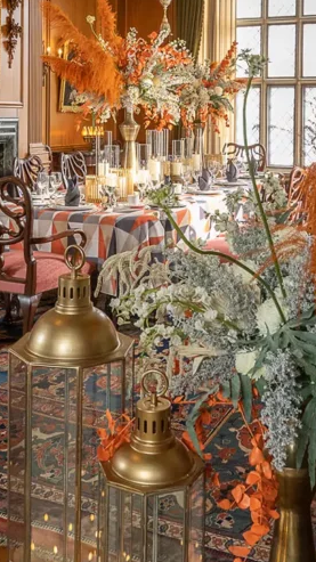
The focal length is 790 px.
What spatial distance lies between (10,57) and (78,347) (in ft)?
21.7

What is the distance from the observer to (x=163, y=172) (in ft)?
17.6

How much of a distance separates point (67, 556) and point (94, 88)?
11.2 ft

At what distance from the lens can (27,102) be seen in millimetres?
7801

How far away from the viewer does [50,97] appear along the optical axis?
8.36 m

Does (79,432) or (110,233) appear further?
(110,233)

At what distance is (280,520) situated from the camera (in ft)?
4.97

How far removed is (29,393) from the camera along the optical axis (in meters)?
1.36

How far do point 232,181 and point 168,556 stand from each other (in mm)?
4771

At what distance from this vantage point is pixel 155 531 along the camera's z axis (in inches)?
49.7

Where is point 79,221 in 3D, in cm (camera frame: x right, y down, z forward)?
(-43, -32, 428)

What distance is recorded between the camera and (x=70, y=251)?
4.43 feet

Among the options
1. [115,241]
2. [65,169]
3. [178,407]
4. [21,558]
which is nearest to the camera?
[21,558]

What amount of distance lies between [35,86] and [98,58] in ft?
12.1

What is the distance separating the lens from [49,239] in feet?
12.7

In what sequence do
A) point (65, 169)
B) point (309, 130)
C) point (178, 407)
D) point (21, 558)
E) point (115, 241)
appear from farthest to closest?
point (65, 169) → point (115, 241) → point (178, 407) → point (21, 558) → point (309, 130)

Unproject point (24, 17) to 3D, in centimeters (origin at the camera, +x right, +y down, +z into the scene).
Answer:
(-128, -253, 763)

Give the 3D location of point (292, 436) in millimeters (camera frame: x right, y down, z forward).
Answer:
(223, 257, 1305)

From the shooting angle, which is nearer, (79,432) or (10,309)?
(79,432)

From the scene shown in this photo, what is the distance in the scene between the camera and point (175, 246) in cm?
139

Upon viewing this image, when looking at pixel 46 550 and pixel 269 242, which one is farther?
pixel 46 550

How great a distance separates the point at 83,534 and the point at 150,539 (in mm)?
237

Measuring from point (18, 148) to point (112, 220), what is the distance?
3.75 meters
